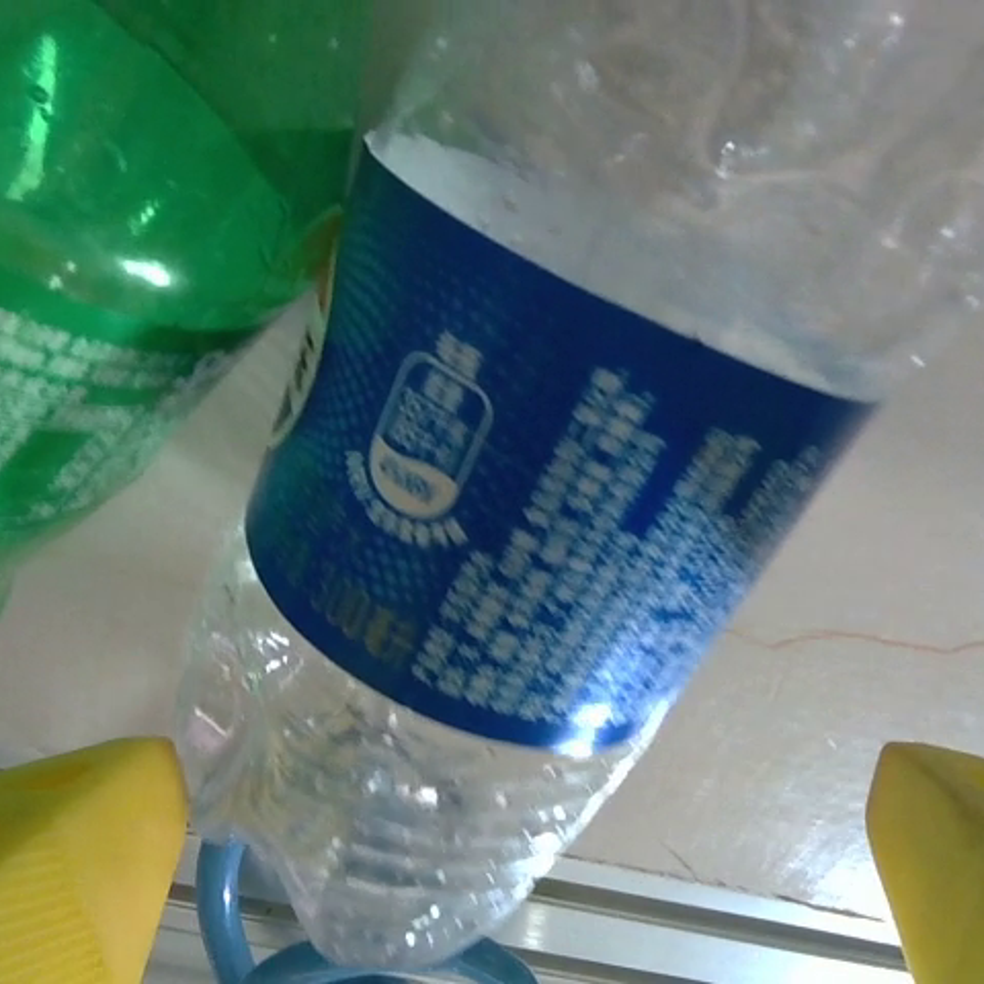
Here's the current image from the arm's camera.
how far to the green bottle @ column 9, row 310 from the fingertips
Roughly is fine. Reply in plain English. Distance from the claw tips to the green bottle @ column 9, row 310 is estimated at 3 in.
